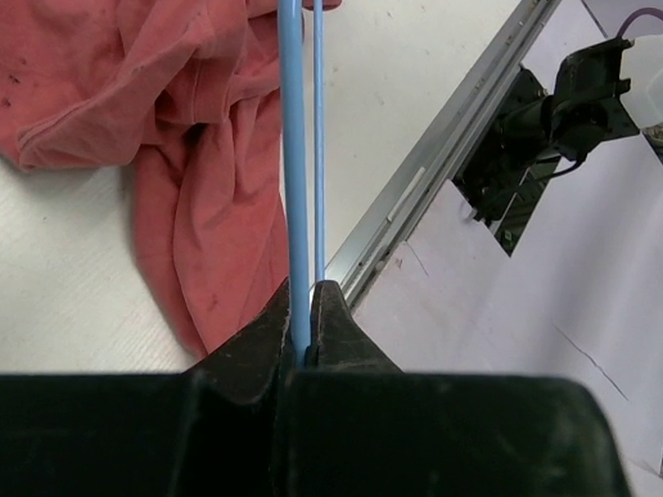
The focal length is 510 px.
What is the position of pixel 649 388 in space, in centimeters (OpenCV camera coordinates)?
(42.3, 18.6, 67.0)

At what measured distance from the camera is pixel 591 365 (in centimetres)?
61.0

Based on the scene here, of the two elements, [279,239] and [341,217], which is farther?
[341,217]

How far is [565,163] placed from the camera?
62.7 cm

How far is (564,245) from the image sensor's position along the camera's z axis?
0.609 metres

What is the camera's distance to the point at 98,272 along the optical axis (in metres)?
0.332

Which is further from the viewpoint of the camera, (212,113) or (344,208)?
(344,208)

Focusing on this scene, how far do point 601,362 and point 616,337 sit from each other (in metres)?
0.046

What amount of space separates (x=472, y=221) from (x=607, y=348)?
273 mm

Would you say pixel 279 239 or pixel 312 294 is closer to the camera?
pixel 312 294

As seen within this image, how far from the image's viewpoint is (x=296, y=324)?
0.342ft

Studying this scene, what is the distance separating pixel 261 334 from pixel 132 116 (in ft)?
0.682

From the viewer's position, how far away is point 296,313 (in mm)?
108

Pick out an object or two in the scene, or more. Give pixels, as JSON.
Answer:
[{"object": "hanger", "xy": [296, 113]}]

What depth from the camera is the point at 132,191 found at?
35.0cm

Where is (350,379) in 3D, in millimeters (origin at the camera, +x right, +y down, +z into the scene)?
(1, 9, 35)

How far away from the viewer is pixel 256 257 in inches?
14.24
